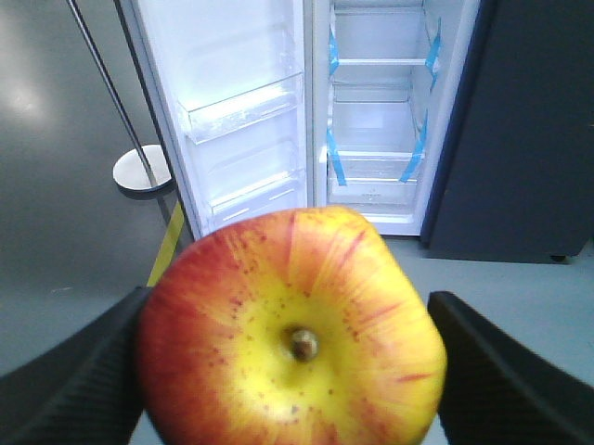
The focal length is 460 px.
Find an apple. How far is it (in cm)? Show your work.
Pixel: (288, 333)
Edges: (138, 325), (433, 325)
Apparent span = 433 - 138 = 295 px
Actual span ≈ 6.3 cm
Depth = focal length × actual span / apparent span = 460 × 6.3 / 295 = 9.8 cm
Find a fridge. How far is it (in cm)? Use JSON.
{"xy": [288, 104], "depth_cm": 104.2}
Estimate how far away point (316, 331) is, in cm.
10.0
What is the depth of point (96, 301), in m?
1.488
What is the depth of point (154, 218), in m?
1.728
